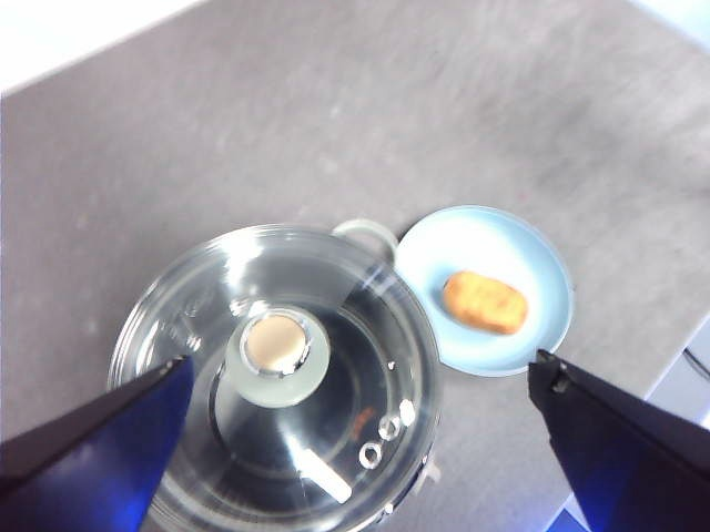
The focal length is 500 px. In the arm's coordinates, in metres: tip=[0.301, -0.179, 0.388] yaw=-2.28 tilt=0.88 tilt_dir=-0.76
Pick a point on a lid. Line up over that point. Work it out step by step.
Lid: pixel (306, 338)
Where the gripper would land: (340, 501)
Error right in the picture ≈ -0.028 m
Error up in the picture ≈ 0.085 m
Picture right, in the arm's axes = (cos(yaw), sin(yaw)) = (cos(-2.28), sin(-2.28)) = (-0.651, -0.759)
Picture up, in the arm's axes = (-sin(yaw), cos(yaw)) = (0.759, -0.651)
Move = error right × picture right + error up × picture up = -0.028 × (-0.651, -0.759) + 0.085 × (0.759, -0.651) = (0.083, -0.034) m
New position = tip + move = (0.301, -0.179) + (0.083, -0.034) = (0.384, -0.213) m
Distance to move = √(0.083² + (-0.034)²) = 0.090 m
Lined up already (within 0.02 m)? 0.090 ≥ 0.02, so no
